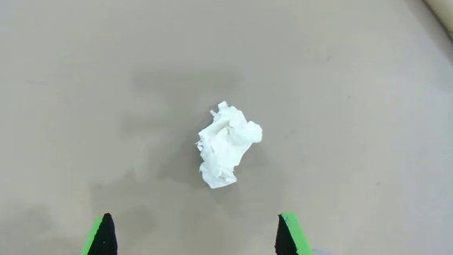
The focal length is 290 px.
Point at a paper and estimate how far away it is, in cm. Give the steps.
Location: (228, 137)
Endpoints: (203, 179), (243, 114)
Span in the image = sqrt((243 - 203)**2 + (179 - 114)**2) = 76 px
True span ~ 5.8 cm
Distance = focal length * true span / span in the image = 290 * 5.8 / 76 = 22.1 cm
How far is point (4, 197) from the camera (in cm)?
21.2
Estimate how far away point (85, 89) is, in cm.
21.3
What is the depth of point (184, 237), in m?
0.227
